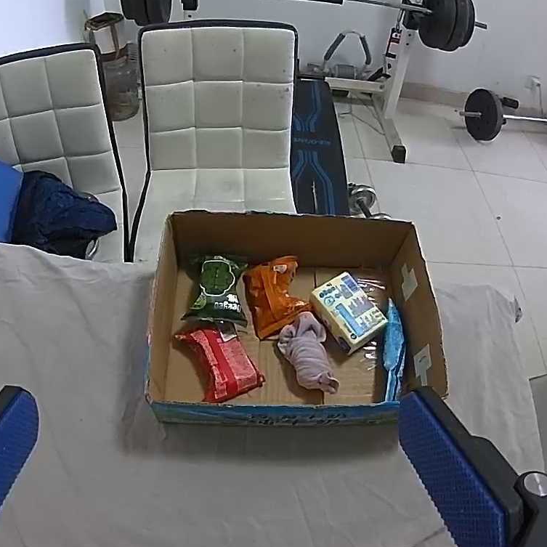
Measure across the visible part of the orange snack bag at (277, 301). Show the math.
Real size ≈ 8.7 cm
Opposite edges: (266, 263), (285, 325)
Apparent size = √((285 − 266)² + (325 − 263)²) = 65 px
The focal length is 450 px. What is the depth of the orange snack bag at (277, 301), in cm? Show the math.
Distance = focal length × real size ÷ apparent size = 450 × 8.7 ÷ 65 = 60.2 cm
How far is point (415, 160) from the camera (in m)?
1.94
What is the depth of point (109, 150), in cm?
110.7
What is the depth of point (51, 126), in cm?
104.6
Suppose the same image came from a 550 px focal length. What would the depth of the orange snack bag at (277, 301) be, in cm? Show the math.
Distance = focal length × real size ÷ apparent size = 550 × 8.7 ÷ 65 = 73.6 cm
